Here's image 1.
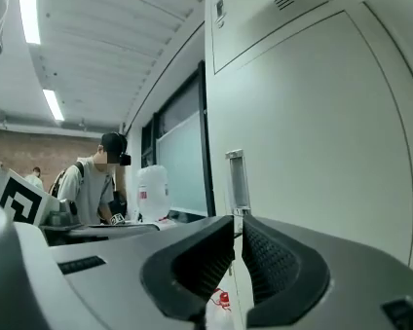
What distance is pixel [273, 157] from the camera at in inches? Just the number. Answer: 7.1
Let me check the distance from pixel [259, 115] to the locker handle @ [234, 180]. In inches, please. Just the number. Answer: 4.4
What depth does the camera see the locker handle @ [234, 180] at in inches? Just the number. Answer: 9.5
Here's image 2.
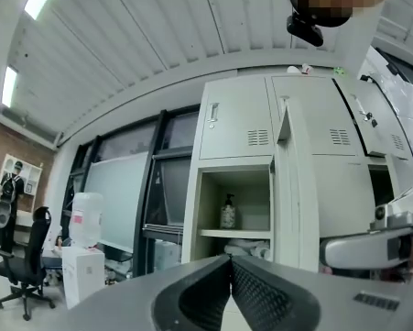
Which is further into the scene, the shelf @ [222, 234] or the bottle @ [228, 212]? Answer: bottle
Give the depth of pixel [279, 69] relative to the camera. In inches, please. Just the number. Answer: 47.5
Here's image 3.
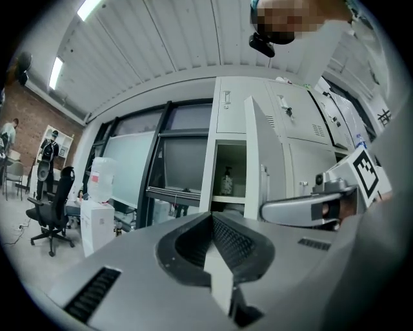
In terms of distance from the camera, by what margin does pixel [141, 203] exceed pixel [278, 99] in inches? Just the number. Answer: 25.9
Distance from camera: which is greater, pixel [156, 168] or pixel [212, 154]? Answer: pixel [156, 168]
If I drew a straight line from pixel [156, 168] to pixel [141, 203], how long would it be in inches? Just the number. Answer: 19.6
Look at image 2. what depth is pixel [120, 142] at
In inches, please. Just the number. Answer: 85.6
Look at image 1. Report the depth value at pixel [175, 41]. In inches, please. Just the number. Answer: 56.6
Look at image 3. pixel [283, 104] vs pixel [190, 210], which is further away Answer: pixel [190, 210]
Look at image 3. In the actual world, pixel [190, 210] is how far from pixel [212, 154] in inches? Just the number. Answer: 40.9
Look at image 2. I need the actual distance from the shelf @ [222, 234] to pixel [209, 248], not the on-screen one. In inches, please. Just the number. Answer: 5.9
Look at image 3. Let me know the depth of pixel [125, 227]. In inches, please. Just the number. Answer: 46.5
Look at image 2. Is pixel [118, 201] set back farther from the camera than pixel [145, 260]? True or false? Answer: true
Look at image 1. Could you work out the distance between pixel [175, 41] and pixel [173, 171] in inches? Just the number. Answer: 70.7
